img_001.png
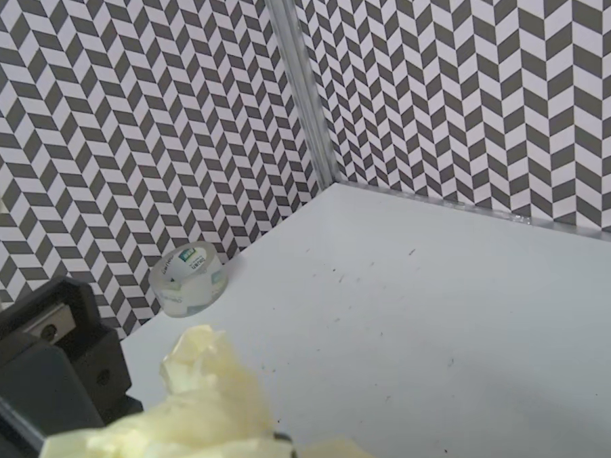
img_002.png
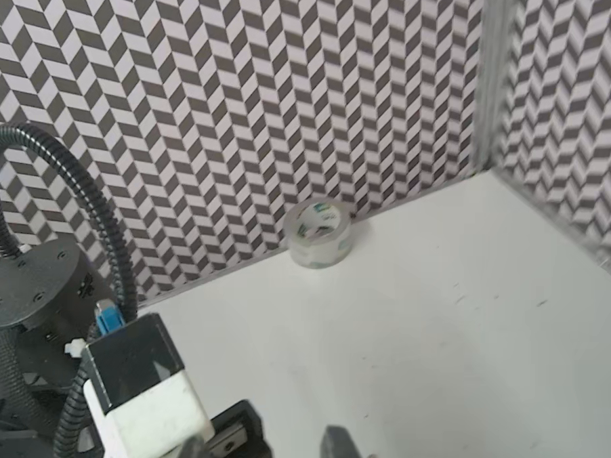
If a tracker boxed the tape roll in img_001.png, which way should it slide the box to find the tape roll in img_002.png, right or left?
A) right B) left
A

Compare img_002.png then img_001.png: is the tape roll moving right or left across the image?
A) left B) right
A

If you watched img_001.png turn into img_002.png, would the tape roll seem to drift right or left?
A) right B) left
A

